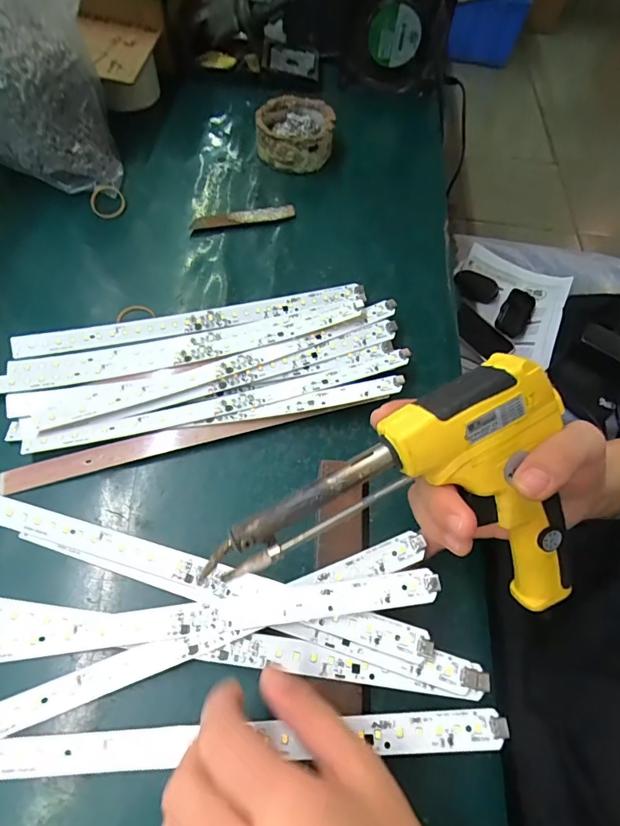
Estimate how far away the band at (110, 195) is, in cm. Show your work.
Opposite edges: (89, 202), (126, 202)
True size ≈ 3.6 cm
Size in pixels = 126 − 89 = 37 px
Focal length ≈ 450 px
Depth = focal length × true size / size in pixels = 450 × 3.6 / 37 = 43.8 cm
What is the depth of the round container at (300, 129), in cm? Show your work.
Opposite edges: (255, 127), (335, 127)
True size ≈ 8.7 cm
Size in pixels = 335 − 255 = 80 px
Depth = focal length × true size / size in pixels = 450 × 8.7 / 80 = 48.9 cm
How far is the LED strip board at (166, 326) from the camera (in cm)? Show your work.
Opposite edges: (10, 351), (366, 296)
True size ≈ 30.1 cm
Size in pixels = √((366 − 10)² + (351 − 296)²) = 360 px
Depth = focal length × true size / size in pixels = 450 × 30.1 / 360 = 37.6 cm
